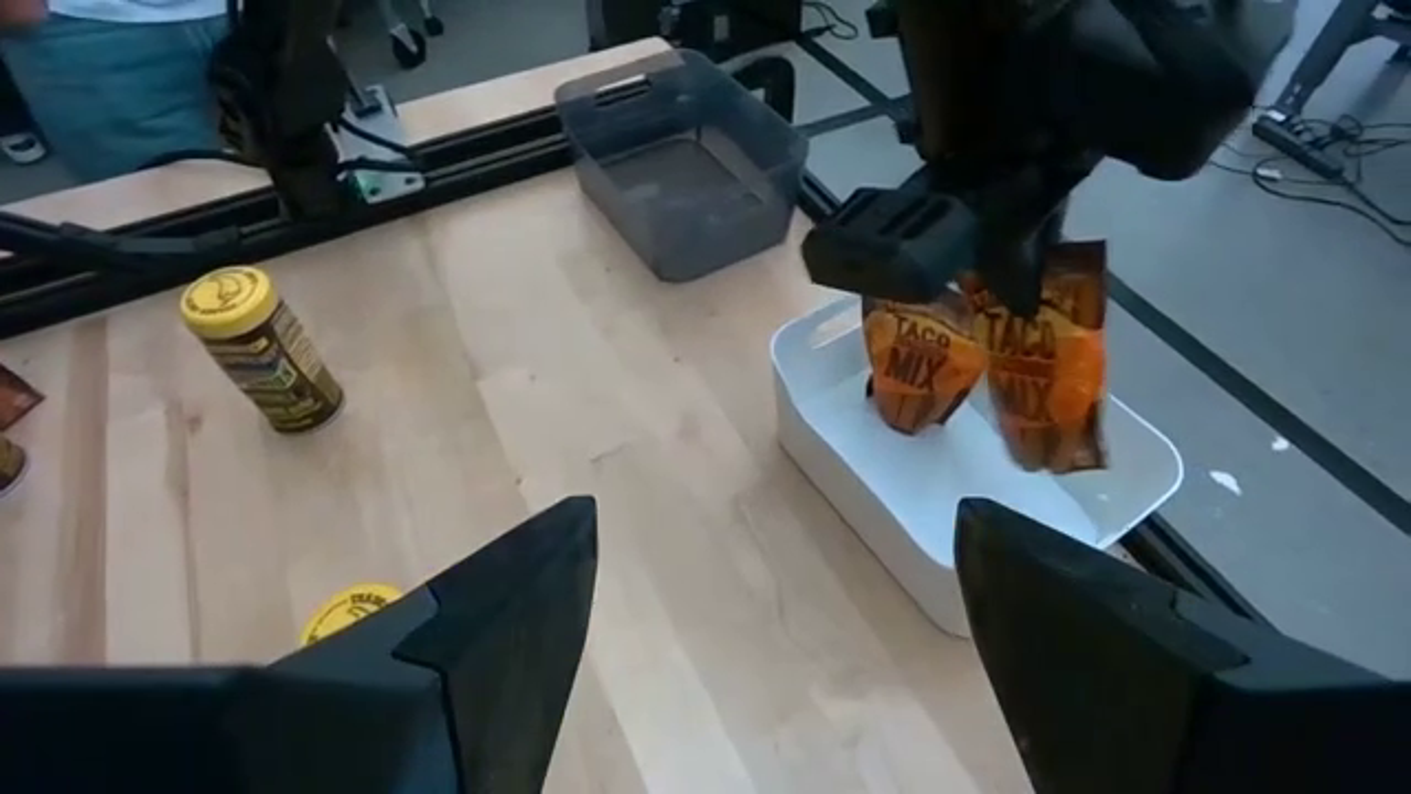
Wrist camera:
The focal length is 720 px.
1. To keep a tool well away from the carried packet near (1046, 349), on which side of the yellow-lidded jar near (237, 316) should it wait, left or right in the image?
Left
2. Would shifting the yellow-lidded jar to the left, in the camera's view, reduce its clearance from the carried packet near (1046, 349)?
No
